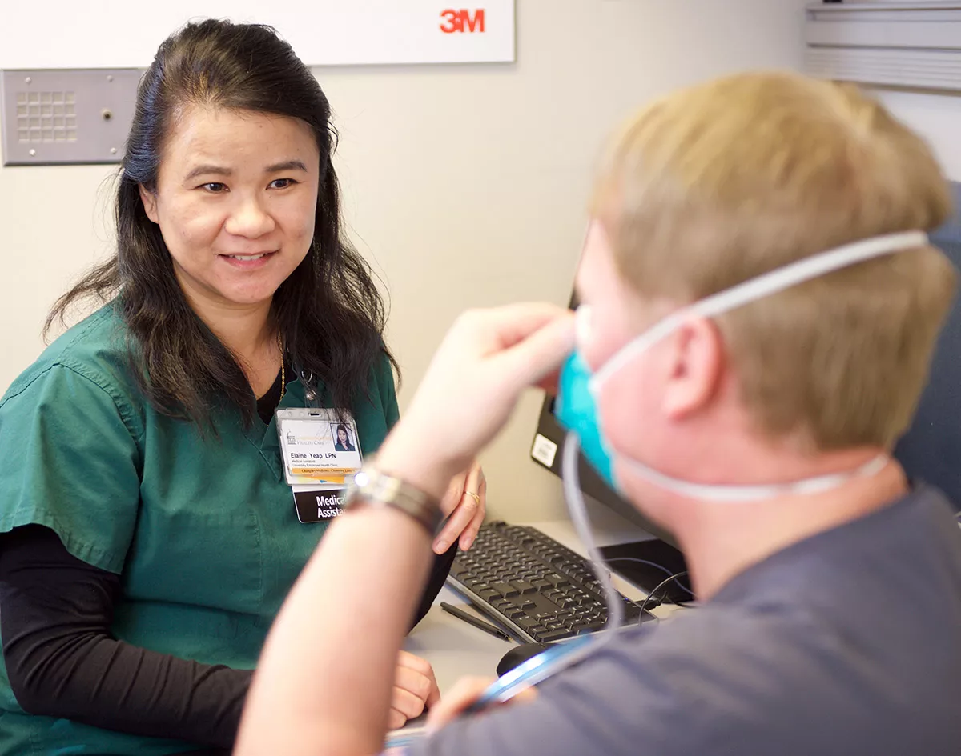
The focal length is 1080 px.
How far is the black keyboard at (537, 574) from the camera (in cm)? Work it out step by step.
Edge pixels: (459, 551), (594, 631)
True span: about 25.2 cm
Apparent span = sqrt((594 - 459)^2 + (631 - 551)^2) = 157 px
Distance = focal length * true span / apparent span = 1080 * 25.2 / 157 = 173.4 cm
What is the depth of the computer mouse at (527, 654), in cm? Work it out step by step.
Edge pixels: (497, 676), (552, 643)
True span: about 8.4 cm
Apparent span = sqrt((552 - 497)^2 + (676 - 643)^2) = 64 px
Distance = focal length * true span / apparent span = 1080 * 8.4 / 64 = 141.8 cm
